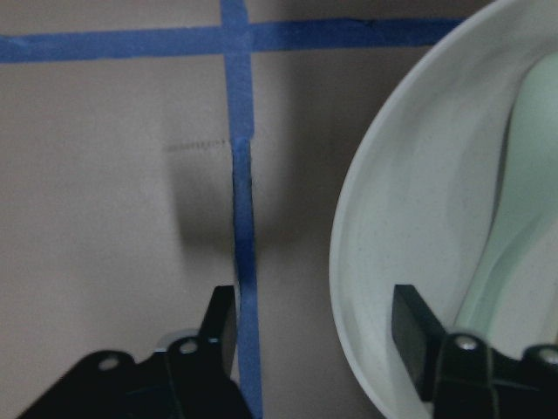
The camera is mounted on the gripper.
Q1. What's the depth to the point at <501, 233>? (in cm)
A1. Roughly 17.4 centimeters.

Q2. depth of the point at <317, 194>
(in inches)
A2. I'd estimate 6.5 inches.

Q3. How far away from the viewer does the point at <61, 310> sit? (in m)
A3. 0.174 meters.

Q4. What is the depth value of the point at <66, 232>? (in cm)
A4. About 16.6 centimeters from the camera.

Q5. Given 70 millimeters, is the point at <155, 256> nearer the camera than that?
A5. no

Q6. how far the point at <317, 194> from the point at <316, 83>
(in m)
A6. Around 0.043 meters.

